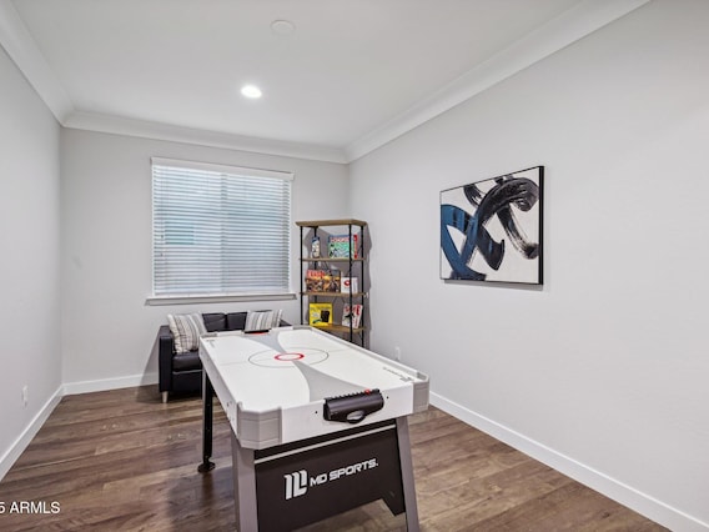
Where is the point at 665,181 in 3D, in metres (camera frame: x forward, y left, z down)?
(1.82, -1.47, -0.40)

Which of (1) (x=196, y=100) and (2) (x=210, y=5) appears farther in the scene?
(1) (x=196, y=100)

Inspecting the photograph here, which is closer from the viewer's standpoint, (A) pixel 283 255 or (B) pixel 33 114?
(B) pixel 33 114

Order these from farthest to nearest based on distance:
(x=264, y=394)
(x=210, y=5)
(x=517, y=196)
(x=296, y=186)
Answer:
1. (x=296, y=186)
2. (x=517, y=196)
3. (x=210, y=5)
4. (x=264, y=394)

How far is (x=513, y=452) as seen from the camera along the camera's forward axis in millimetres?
2600

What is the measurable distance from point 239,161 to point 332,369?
327cm

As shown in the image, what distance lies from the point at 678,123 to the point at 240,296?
4.02 m

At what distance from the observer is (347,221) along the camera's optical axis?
4275 millimetres

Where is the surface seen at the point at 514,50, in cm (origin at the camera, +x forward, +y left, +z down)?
(251, -103, -138)

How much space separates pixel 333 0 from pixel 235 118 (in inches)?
78.8

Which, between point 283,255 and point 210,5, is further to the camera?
point 283,255

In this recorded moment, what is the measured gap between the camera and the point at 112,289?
3973 millimetres

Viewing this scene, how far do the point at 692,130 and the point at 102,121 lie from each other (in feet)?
14.8

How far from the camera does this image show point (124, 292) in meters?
4.02

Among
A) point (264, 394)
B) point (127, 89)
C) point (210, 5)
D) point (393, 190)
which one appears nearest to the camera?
point (264, 394)

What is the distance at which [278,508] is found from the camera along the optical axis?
151cm

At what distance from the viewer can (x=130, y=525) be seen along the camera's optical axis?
6.40ft

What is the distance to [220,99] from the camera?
11.1 ft

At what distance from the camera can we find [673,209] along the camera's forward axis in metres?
1.80

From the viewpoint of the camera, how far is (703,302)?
66.8 inches

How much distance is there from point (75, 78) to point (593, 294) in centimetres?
387

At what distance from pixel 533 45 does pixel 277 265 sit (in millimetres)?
3385

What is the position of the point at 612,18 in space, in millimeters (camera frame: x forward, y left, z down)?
(2016, -1343, -1290)
